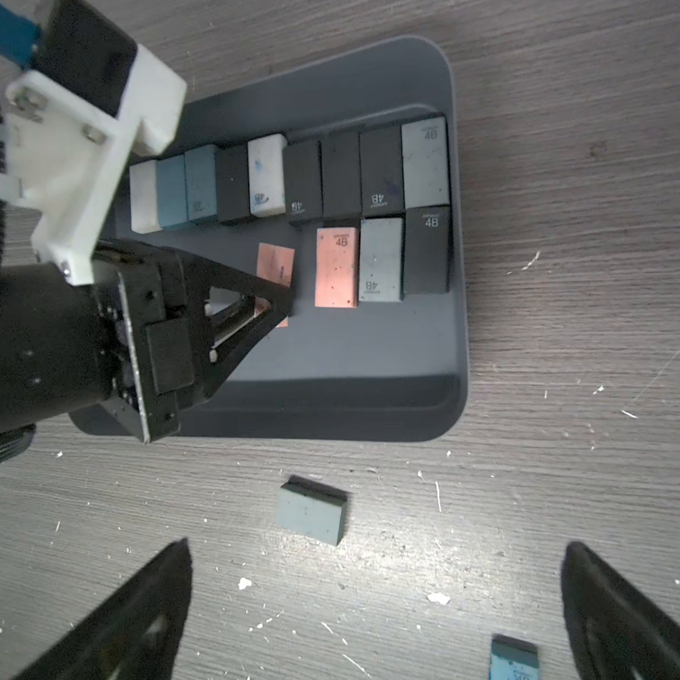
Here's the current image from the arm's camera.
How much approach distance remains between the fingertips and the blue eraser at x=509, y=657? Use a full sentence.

Along the tool axis, the blue eraser at x=509, y=657 sits beyond the tool tip by 53 millimetres.

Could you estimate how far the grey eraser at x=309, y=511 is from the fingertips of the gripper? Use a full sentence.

The separation between the fingertips and the grey eraser at x=309, y=511 measures 164 millimetres.

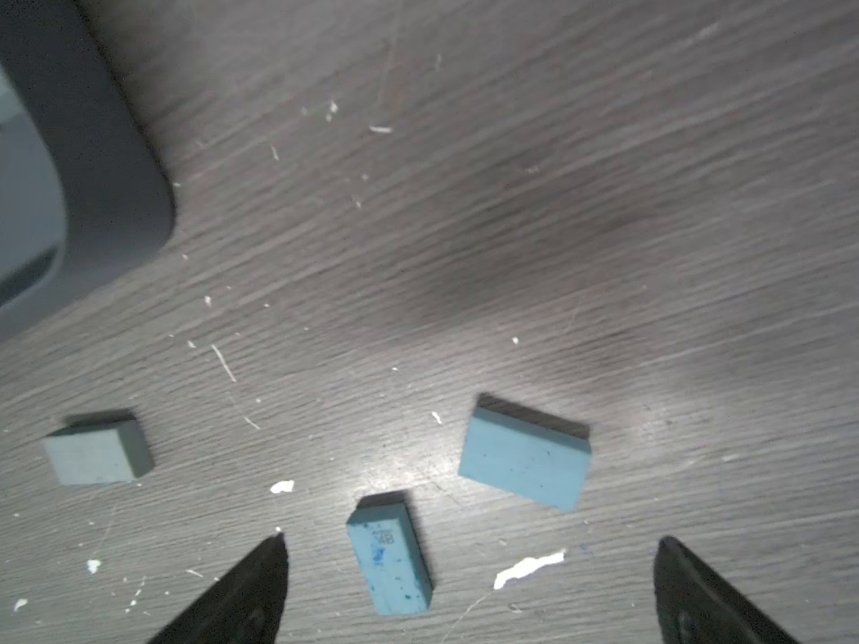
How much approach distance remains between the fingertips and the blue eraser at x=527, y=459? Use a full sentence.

Along the tool axis, the blue eraser at x=527, y=459 sits beyond the tool tip by 42 millimetres.

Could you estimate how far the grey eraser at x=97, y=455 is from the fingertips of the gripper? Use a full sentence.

The separation between the fingertips and the grey eraser at x=97, y=455 measures 197 millimetres.

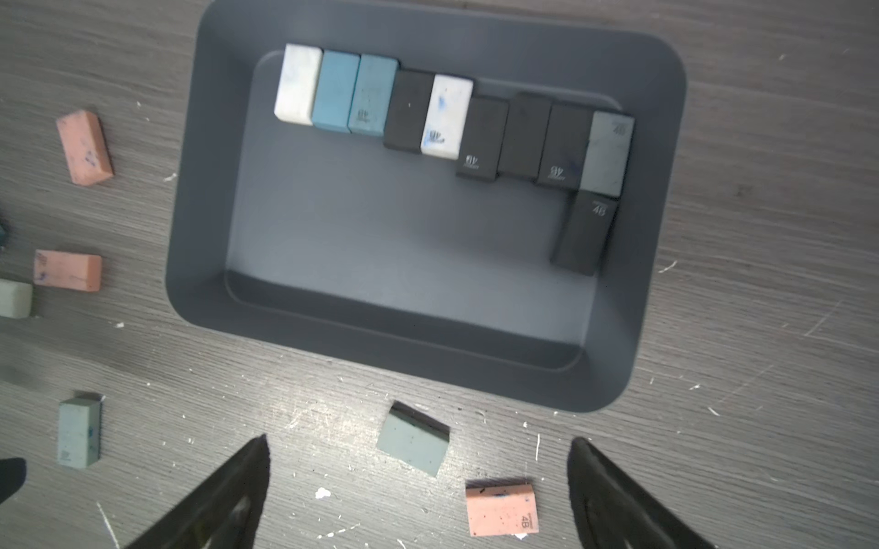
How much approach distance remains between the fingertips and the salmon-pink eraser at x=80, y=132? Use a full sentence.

Along the tool axis, the salmon-pink eraser at x=80, y=132 sits beyond the tool tip by 181 millimetres.

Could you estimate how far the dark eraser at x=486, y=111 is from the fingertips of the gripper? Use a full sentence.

The separation between the fingertips and the dark eraser at x=486, y=111 measures 177 millimetres.

